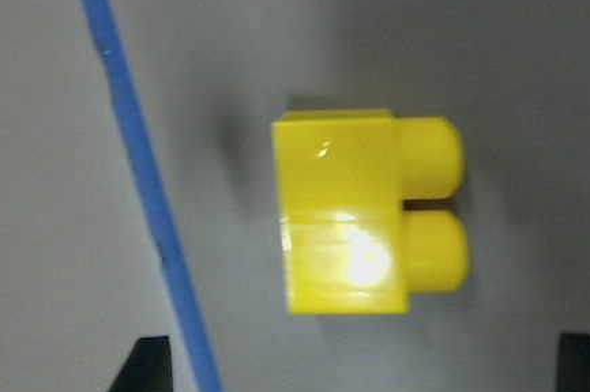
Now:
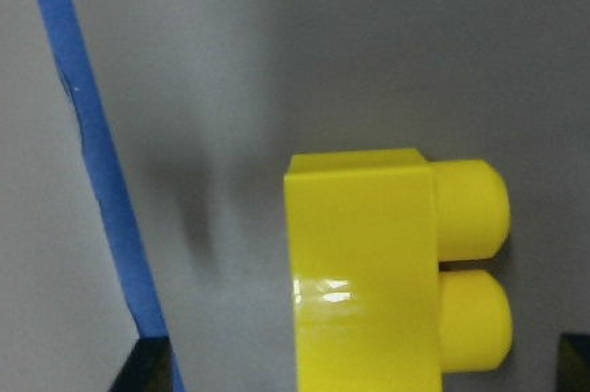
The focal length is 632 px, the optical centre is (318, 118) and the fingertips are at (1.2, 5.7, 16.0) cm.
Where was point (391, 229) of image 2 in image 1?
[361, 171]
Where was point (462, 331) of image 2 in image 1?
[425, 258]
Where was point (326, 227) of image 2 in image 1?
[308, 168]
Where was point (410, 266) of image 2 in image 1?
[377, 202]
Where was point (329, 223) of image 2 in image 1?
[310, 165]
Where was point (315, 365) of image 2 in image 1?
[300, 280]
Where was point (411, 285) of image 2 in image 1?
[377, 218]
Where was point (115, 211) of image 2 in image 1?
[139, 154]
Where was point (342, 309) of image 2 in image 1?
[321, 235]
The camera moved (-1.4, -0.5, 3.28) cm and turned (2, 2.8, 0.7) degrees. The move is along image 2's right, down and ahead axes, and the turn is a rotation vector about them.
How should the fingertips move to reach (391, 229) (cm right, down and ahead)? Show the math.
In image 1: (361, 171)
Lens distortion: small
With the camera's turn undone = (361, 171) rotated by (-2, -2.8, -0.7) degrees = (331, 193)
Shift in x = 331 - 391 = -60 px
Pixels from centre = 331 - 318 = 13 px
Depth = (focal length * move right - pixels from centre * move ahead) / shift = (632 * (-1.4) - 13 * 3.28) / (-60) = (-884.8 - 42.64) / (-60) = -927.44 / (-60) = 15.5 cm
Right of the camera = (x - centre x) * depth / focal length = (391 - 318) * 15.5 / 632 = 1.8 cm
Down from the camera = (y - centre y) * depth / focal length = (229 - 118) * 15.5 / 632 = 2.7 cm
Offset = (right, down, depth) - fingertips = (1.8, 2.7, 15.5) - (1.2, 5.7, 16.0) = (0.6, -3.0, -0.5) cm
Between the fingers? no
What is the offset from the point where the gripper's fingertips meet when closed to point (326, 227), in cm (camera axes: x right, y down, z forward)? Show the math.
In image 1: (308, 168)
Lens distortion: small
With the camera's turn undone = (308, 168) rotated by (-2, -2.8, -0.7) degrees = (278, 191)
Shift in x = 278 - 326 = -48 px
Pixels from centre = 278 - 318 = -40 px
Depth = (focal length * move right - pixels from centre * move ahead) / shift = (632 * (-1.4) - (-40) * 3.28) / (-48) = (-884.8 - (-131.2)) / (-48) = -753.6 / (-48) = 15.7 cm
Right of the camera = (x - centre x) * depth / focal length = (326 - 318) * 15.7 / 632 = 0.2 cm
Down from the camera = (y - centre y) * depth / focal length = (227 - 118) * 15.7 / 632 = 2.7 cm
Offset = (right, down, depth) - fingertips = (0.2, 2.7, 15.7) - (1.2, 5.7, 16.0) = (-1.0, -3.0, -0.3) cm
Between the fingers? no
